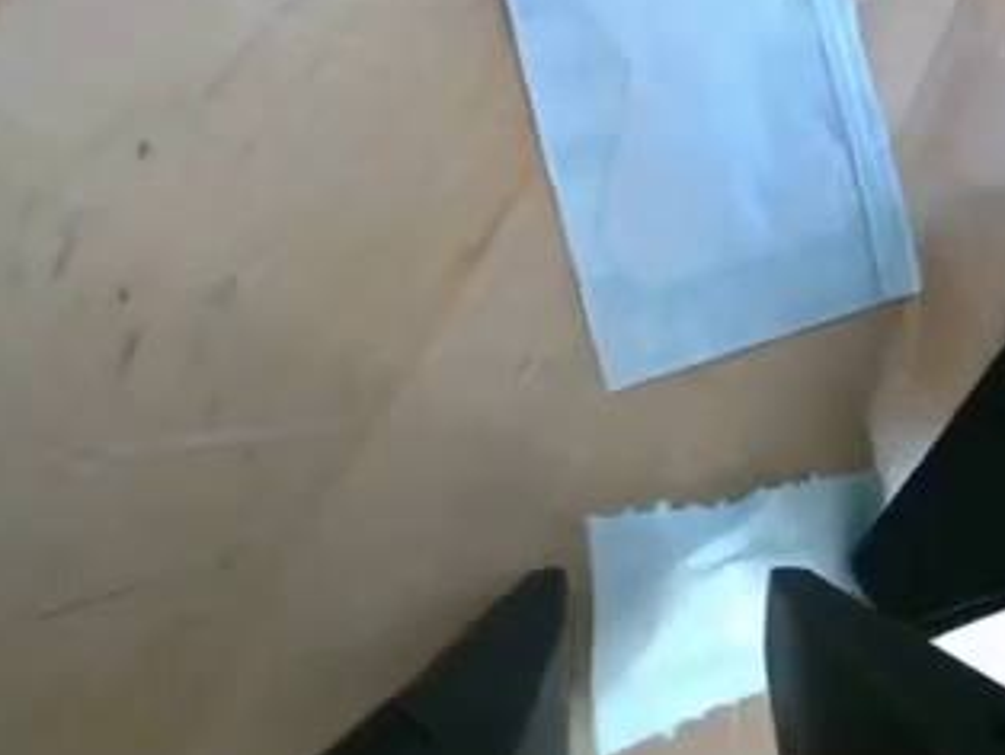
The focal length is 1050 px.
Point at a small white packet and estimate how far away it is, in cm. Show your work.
Location: (699, 599)
Edge pixels: (717, 502), (752, 694)
Apparent size = √((752 - 717)² + (694 - 502)²) = 195 px
Real size ≈ 2.4 cm
Depth = focal length · real size / apparent size = 1050 · 2.4 / 195 = 12.9 cm
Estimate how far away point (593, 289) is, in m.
0.116
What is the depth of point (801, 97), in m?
0.138
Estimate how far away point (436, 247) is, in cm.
10.5
